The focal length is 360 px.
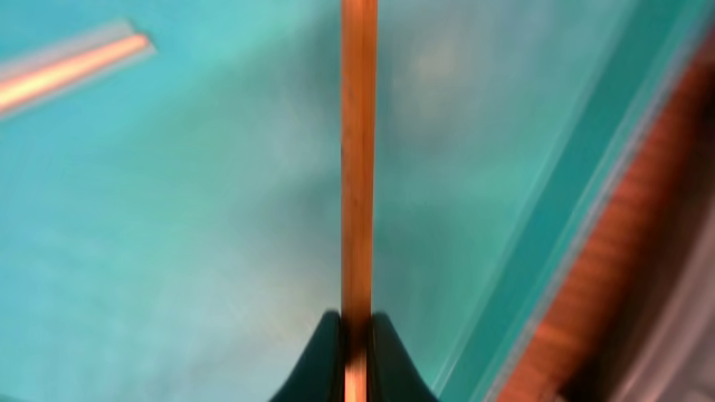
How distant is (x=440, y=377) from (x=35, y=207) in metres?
0.19

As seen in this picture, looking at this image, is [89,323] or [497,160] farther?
[89,323]

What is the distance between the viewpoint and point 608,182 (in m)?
0.14

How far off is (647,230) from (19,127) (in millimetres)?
249

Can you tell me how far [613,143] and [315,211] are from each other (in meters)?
0.11

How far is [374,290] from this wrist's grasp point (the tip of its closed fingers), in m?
0.06

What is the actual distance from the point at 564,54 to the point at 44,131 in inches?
7.66

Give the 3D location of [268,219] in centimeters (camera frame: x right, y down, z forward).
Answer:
(-3.4, 0.8, 14.6)

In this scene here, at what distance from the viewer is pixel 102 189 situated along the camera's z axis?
0.473 ft

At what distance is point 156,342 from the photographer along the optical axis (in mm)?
163

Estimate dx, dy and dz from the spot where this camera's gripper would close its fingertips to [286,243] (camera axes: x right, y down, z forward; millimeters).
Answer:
(-27, -17, 53)

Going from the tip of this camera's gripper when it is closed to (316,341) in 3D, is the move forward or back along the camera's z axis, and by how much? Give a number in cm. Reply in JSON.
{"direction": "back", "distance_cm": 1.8}

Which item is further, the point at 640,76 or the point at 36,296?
the point at 36,296

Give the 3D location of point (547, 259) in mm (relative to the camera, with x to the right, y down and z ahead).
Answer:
(78, 24, 146)

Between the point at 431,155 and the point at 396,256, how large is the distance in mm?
43

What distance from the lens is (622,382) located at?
0.15 metres

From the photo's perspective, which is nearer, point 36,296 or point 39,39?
point 39,39

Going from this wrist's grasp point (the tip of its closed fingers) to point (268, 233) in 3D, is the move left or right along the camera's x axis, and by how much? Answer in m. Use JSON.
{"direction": "left", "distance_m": 0.035}

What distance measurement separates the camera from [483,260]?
0.483 feet

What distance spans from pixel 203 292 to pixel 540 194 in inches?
5.65

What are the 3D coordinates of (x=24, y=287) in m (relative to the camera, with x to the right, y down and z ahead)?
(-0.145, 0.039, 0.158)

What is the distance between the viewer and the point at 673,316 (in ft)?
0.47

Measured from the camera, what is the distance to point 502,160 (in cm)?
13.6

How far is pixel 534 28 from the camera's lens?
12.3cm

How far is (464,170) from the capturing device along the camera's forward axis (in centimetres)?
13.7
